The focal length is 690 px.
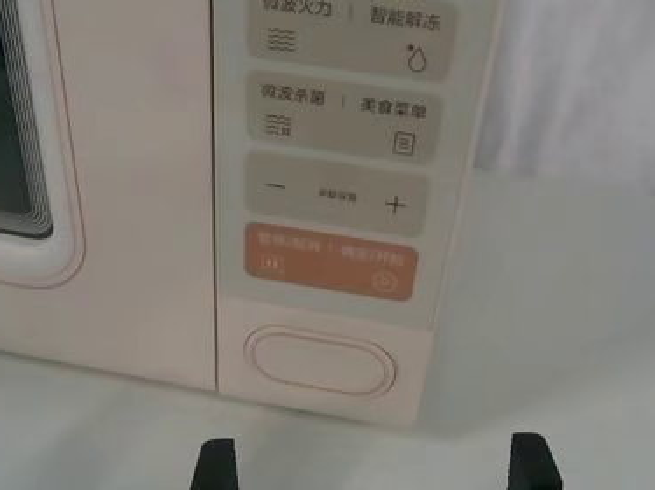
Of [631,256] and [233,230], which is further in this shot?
[631,256]

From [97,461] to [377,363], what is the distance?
0.12 metres

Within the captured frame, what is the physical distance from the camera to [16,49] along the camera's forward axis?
0.726 ft

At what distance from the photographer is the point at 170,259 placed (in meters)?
0.25

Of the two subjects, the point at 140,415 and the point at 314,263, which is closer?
the point at 314,263

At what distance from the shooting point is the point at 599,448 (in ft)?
0.96

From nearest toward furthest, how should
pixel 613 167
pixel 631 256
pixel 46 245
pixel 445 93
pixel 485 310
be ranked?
pixel 445 93
pixel 46 245
pixel 485 310
pixel 631 256
pixel 613 167

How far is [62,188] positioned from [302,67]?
102mm

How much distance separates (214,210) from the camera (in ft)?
0.77

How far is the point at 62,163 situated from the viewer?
0.24 metres

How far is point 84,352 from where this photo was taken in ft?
0.95

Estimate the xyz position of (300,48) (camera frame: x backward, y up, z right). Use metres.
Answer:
(-0.199, 0.057, -0.008)

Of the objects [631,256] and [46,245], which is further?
[631,256]

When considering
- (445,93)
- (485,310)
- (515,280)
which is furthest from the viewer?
(515,280)

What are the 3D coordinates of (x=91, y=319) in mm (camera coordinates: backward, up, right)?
(-276, -30, -93)

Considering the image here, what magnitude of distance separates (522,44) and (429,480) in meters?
0.37

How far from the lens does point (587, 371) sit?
0.33 m

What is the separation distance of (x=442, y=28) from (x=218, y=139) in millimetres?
78

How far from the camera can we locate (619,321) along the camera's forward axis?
368 mm

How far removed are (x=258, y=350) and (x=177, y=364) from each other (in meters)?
0.04

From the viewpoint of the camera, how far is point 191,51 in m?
0.21

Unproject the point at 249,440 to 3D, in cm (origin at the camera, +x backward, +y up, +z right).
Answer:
(-28.3, -8.0, -3.2)
